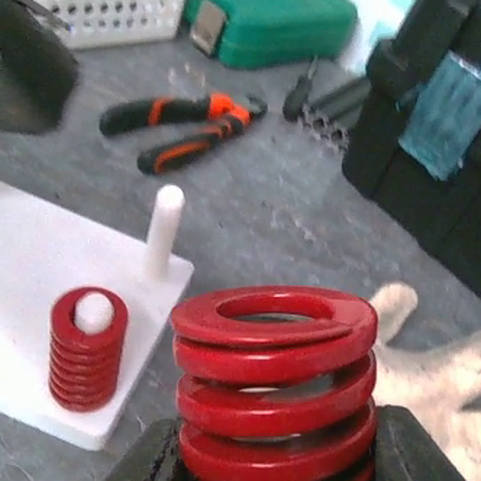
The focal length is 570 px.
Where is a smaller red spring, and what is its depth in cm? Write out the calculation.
Position in the image: (86, 345)
Endpoints: (51, 348), (122, 350)
Size in pixels = √((122 - 51)² + (350 - 348)²) = 71 px
Actual size ≈ 2.7 cm
Depth = focal length × actual size / size in pixels = 570 × 2.7 / 71 = 21.7 cm
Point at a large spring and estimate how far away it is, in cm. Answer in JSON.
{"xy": [273, 396], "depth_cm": 7.7}
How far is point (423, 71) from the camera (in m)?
0.365
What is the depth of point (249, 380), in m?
0.075
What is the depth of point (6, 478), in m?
0.231
